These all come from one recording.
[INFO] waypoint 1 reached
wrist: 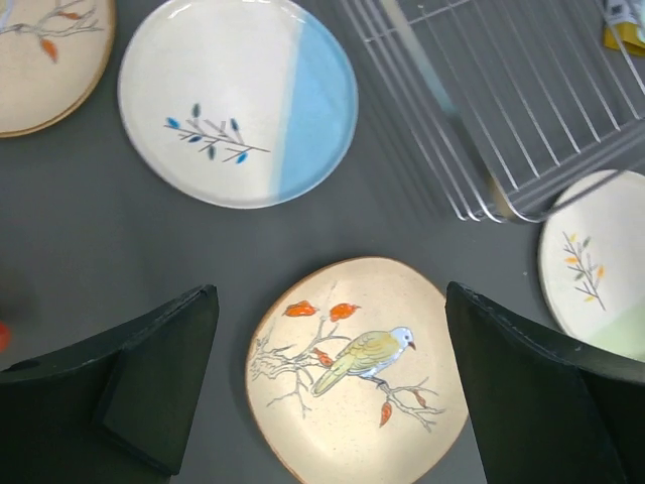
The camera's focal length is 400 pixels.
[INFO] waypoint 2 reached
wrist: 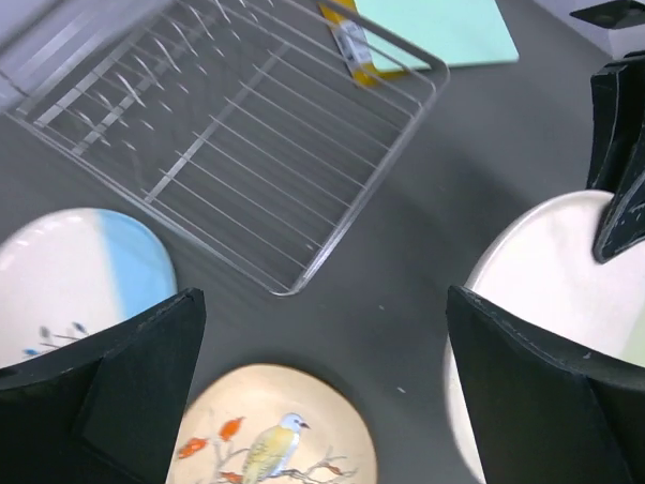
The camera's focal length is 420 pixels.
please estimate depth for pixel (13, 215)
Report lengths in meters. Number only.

0.477

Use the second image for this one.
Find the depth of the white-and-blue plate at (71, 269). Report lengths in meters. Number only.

0.458

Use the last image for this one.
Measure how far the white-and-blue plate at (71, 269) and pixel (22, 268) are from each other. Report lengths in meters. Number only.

0.052

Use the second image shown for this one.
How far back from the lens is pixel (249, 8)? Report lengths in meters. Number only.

0.593

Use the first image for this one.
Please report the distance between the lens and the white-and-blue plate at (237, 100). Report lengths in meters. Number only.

0.356

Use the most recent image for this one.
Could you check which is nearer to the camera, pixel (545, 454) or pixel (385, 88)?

pixel (545, 454)

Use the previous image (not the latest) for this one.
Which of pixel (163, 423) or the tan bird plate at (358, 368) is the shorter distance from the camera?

pixel (163, 423)

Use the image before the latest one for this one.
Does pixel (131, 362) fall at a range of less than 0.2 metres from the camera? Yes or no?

Yes.

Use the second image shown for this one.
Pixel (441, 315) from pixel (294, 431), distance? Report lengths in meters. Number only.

0.202

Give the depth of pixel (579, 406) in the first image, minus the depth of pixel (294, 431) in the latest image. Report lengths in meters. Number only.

-0.350

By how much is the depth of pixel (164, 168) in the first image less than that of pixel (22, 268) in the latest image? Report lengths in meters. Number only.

0.120

